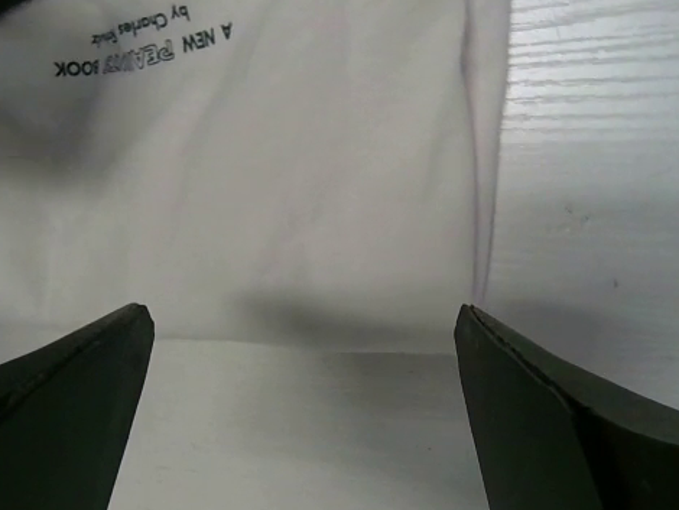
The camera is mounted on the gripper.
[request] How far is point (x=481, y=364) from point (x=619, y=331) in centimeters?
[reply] 8 centimetres
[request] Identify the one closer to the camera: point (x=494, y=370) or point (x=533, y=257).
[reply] Point (x=494, y=370)
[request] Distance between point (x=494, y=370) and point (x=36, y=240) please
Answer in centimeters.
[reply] 23 centimetres
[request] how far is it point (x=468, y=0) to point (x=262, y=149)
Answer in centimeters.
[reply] 9 centimetres
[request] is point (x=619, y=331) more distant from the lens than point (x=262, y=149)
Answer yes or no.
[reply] No
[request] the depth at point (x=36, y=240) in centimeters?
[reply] 26 centimetres
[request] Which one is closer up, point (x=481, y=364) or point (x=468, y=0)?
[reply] Point (x=481, y=364)
